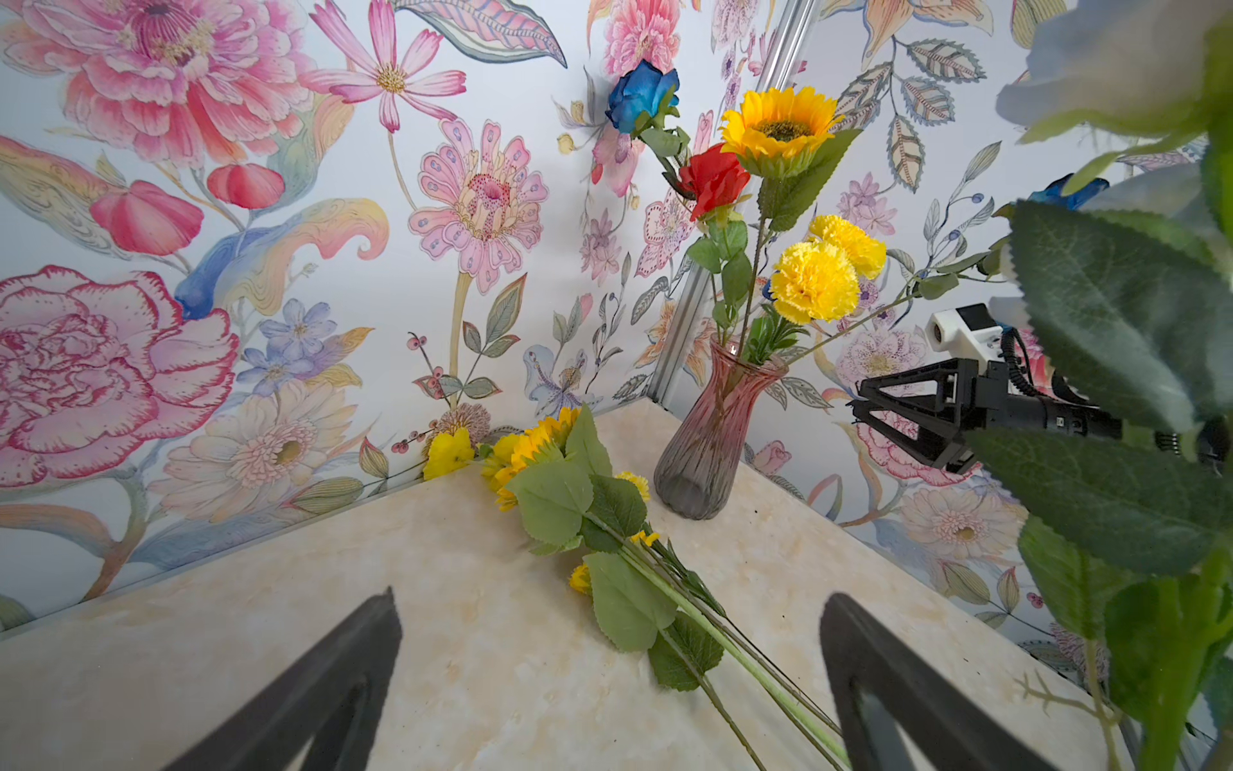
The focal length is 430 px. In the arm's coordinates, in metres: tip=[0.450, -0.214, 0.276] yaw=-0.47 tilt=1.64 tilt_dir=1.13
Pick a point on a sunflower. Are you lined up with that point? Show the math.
Sunflower: pixel (781, 126)
Going straight down, the gripper lands: below the picture
Offset right in the picture ≈ 0.093 m
Offset up in the picture ≈ 0.319 m
Picture right, in the arm's axes = (cos(yaw), sin(yaw)) = (cos(-0.47), sin(-0.47)) = (0.892, -0.453)
Picture up, in the arm's axes = (-sin(yaw), cos(yaw)) = (0.453, 0.892)
Move = offset right × picture right + offset up × picture up = 0.093 × (0.892, -0.453) + 0.319 × (0.453, 0.892) = (0.227, 0.242) m
Goal = tip + move = (0.450, -0.214) + (0.227, 0.242) = (0.677, 0.028) m
Length of the move = √(0.227² + 0.242²) = 0.332 m
Lined up (within 0.02 m)? 0.332 ≥ 0.02, so no
